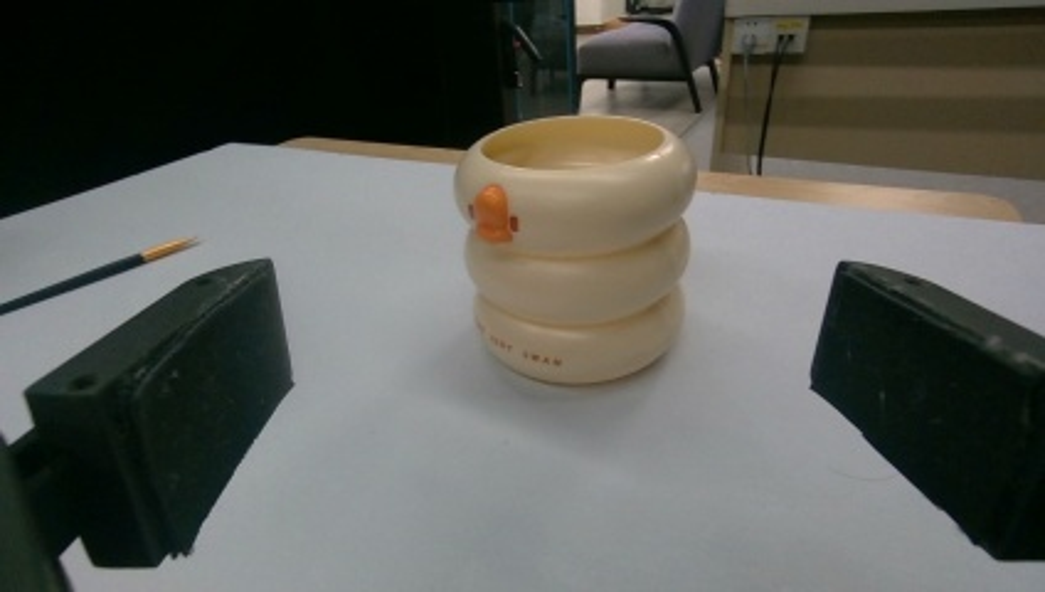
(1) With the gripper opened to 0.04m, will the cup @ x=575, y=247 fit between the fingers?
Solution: Nope
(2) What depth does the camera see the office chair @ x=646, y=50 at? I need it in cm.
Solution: 316.1cm
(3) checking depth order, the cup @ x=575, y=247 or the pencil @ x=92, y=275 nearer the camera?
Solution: The cup
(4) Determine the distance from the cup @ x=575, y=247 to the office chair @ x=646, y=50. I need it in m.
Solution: 3.367m
